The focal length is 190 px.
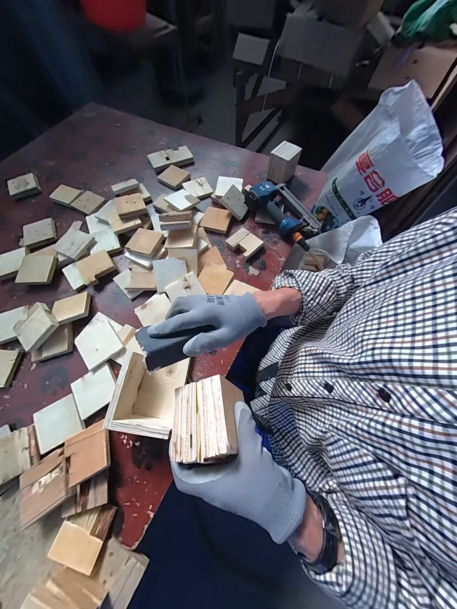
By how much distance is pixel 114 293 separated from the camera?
1.838ft

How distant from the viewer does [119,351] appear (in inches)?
19.09

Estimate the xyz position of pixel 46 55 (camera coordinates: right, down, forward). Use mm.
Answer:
(-986, -1353, 1054)

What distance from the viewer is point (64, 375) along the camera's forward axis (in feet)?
1.570

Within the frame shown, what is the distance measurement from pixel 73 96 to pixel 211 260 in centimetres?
161.1

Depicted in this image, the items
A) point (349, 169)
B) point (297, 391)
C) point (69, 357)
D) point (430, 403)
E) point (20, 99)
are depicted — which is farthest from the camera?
point (20, 99)

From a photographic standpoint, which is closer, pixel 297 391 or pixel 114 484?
pixel 297 391

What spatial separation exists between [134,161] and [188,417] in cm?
93.4

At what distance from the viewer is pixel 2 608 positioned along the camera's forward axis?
1.098 feet

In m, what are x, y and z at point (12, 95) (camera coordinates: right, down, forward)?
(-1.259, -1.217, 1.133)

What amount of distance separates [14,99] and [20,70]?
0.155 metres

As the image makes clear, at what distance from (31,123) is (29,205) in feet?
3.496

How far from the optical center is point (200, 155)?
30.49 inches

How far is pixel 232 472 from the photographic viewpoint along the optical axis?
223 mm

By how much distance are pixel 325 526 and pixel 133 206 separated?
0.801 meters

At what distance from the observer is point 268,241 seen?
0.632 meters

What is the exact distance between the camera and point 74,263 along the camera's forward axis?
0.577 m

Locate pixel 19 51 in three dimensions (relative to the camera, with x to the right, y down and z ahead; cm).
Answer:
(-110.7, -134.0, 102.8)

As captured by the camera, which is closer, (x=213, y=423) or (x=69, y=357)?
(x=213, y=423)

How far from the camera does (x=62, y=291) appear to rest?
566 millimetres

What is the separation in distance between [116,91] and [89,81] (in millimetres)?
144

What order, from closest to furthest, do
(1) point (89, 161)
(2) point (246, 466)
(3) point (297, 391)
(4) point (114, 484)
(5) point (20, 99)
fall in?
(2) point (246, 466), (3) point (297, 391), (4) point (114, 484), (1) point (89, 161), (5) point (20, 99)

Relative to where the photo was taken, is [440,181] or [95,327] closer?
[95,327]
